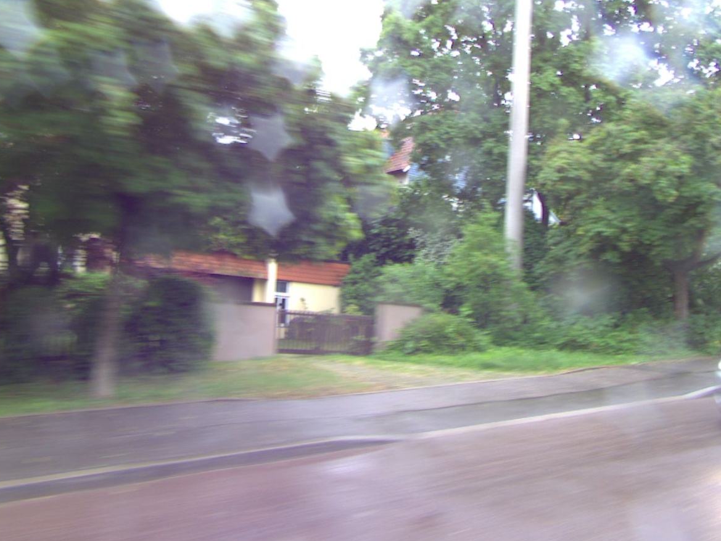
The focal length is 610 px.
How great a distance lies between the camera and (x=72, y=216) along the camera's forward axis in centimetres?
710

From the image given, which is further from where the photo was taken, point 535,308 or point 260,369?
point 535,308

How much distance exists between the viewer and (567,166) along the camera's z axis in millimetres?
13775

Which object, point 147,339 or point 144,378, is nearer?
point 144,378

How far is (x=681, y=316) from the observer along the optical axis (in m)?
14.4

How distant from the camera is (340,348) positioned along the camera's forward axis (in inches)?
518

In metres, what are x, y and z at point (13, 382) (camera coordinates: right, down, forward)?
(-4.85, 1.50, 7.97)

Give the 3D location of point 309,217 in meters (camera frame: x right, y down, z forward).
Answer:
(-0.80, -0.78, 9.29)

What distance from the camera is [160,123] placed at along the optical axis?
6.30 m

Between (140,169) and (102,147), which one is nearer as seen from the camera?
(102,147)

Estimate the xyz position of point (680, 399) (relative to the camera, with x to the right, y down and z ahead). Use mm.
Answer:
(4256, 1668, 8684)

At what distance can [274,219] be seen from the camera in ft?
32.6

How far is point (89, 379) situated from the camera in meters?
8.28

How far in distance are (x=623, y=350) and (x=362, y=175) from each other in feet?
25.7

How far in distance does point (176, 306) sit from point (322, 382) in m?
2.66

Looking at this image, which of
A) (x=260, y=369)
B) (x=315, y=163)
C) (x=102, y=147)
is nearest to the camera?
(x=102, y=147)

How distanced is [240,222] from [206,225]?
2.78ft

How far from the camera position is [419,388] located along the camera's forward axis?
27.8ft

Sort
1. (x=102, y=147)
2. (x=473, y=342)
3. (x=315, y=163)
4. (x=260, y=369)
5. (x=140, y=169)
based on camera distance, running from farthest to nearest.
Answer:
1. (x=473, y=342)
2. (x=260, y=369)
3. (x=315, y=163)
4. (x=140, y=169)
5. (x=102, y=147)

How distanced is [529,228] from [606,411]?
1199cm

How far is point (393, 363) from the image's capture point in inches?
440

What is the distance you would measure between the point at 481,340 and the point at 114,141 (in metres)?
9.36

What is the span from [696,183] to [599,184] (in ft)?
6.95
